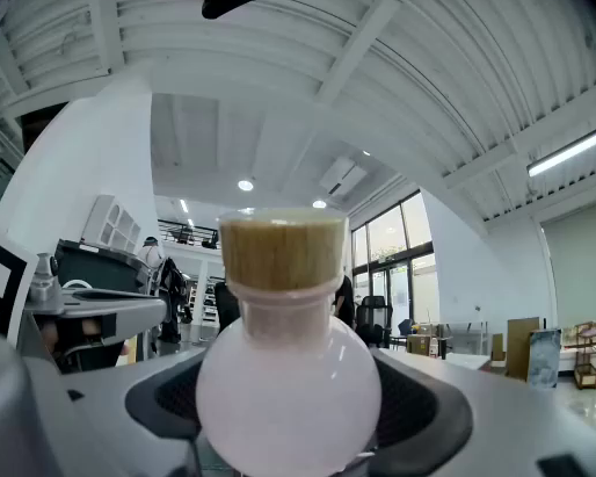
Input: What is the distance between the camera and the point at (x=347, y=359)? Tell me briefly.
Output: I'd estimate 0.07 m.
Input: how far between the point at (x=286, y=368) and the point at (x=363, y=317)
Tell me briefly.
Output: Estimated: 2.55 m.
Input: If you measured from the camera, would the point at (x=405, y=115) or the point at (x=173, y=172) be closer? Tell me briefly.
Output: The point at (x=405, y=115) sits closer.
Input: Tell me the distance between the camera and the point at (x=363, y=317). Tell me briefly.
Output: Around 2.20 m.
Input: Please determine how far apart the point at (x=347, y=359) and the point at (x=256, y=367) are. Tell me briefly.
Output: It's about 0.04 m.
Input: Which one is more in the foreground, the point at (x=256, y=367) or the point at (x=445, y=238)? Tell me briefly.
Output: The point at (x=256, y=367) is the nearer one.
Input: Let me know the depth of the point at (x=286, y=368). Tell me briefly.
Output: 0.06 m, roughly.
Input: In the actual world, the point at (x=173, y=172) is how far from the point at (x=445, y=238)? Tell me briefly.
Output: Roughly 8.60 m.
